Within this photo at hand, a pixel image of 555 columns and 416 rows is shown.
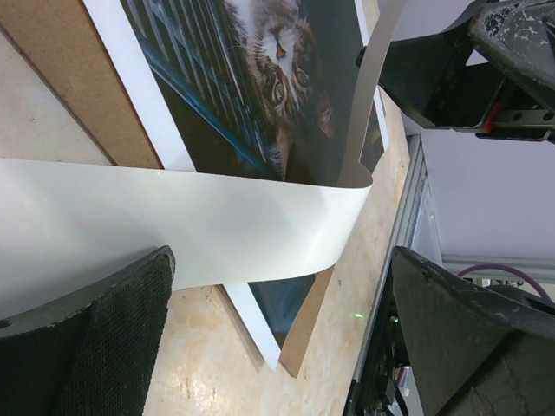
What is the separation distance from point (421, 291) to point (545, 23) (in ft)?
0.44

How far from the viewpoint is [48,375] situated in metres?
0.07

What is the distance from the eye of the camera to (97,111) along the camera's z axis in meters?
0.13

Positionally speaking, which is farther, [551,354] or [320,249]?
[320,249]

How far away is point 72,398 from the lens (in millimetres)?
77

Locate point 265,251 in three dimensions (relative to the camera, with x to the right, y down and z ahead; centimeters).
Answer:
(-0.6, 2.3, 19.4)

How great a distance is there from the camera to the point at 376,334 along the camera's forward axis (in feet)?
1.21

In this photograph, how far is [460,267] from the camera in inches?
28.72

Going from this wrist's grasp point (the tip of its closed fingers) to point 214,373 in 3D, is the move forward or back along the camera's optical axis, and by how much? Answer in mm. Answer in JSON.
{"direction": "forward", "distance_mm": 28}

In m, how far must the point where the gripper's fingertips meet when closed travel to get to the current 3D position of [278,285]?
0.08

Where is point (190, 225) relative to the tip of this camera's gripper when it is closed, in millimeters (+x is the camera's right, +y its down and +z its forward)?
(-39, -12, 12)

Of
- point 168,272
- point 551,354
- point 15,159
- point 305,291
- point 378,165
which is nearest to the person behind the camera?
point 551,354

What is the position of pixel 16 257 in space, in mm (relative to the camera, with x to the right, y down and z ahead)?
(-74, 14, 106)

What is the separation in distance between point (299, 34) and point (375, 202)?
19.9 cm

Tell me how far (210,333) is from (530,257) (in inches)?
27.61

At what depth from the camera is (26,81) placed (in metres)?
0.11

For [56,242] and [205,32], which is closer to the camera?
[56,242]

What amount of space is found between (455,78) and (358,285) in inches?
7.45

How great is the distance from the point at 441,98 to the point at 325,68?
8.8 cm

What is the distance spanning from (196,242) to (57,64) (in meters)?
0.08

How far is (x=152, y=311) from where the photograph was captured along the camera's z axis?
0.407ft

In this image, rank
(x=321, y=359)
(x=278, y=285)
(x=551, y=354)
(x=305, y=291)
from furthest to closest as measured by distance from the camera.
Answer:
(x=321, y=359)
(x=305, y=291)
(x=278, y=285)
(x=551, y=354)

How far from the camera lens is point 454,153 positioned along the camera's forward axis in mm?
580

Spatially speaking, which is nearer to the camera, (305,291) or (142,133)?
(142,133)

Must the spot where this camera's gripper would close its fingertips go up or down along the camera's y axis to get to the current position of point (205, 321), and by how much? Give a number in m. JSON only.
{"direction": "down", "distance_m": 0.033}

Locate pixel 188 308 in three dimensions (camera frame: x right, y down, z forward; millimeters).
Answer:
(-39, 44, 163)

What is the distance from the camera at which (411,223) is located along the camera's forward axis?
0.51m
